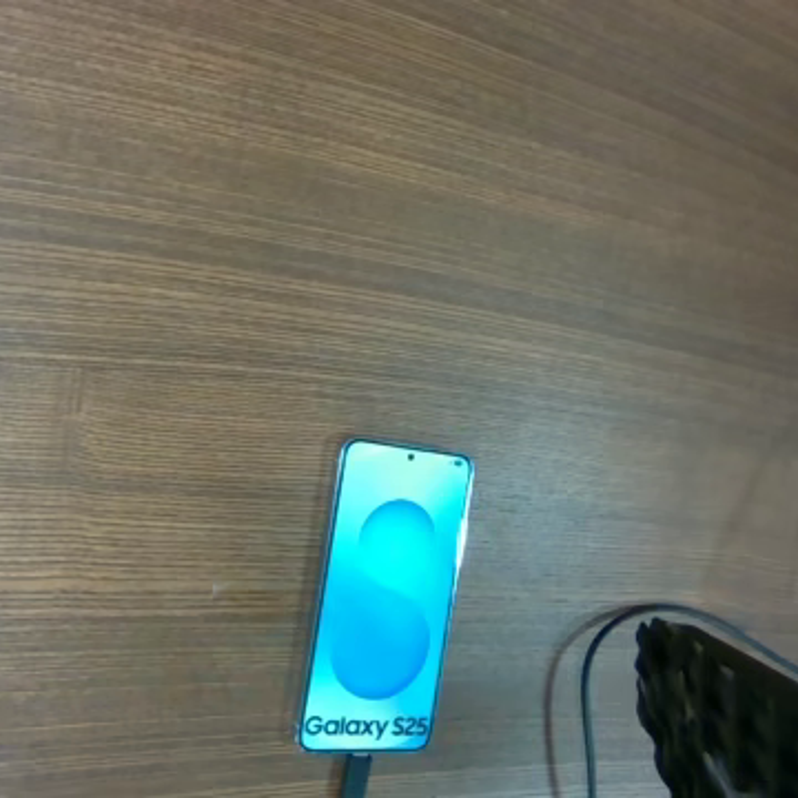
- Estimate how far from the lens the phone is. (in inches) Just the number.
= 13.5
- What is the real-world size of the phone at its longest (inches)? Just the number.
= 5.7
